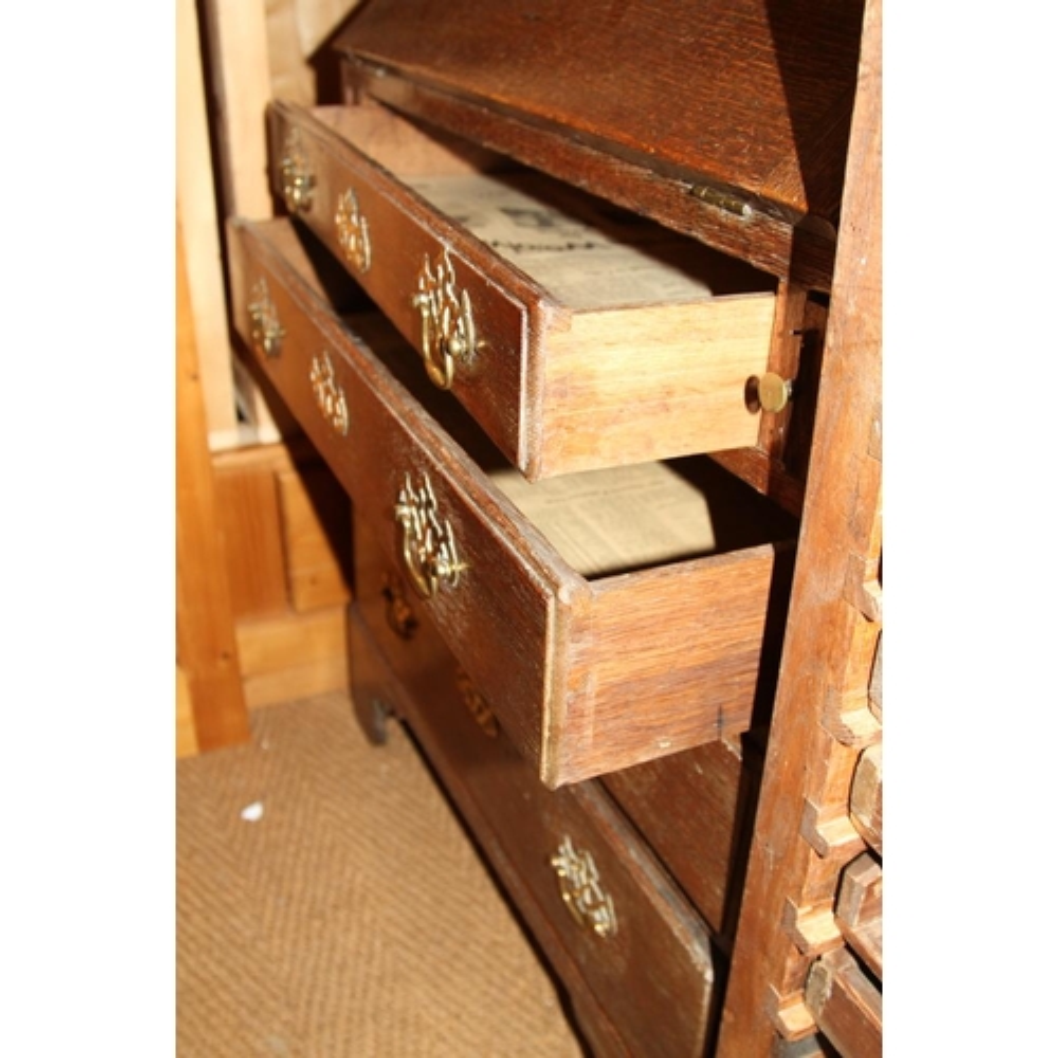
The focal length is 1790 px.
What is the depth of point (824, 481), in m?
0.99
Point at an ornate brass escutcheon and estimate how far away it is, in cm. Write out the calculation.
Location: (443, 320)
Edge pixels: (441, 254), (449, 388)
Size in the image = sqrt((449 - 441)**2 + (388 - 254)**2) = 134 px
Physical size ~ 8.5 cm
Distance from the camera = focal length * physical size / size in the image = 1790 * 8.5 / 134 = 113.5 cm
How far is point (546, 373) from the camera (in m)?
1.04
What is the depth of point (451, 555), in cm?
116.0
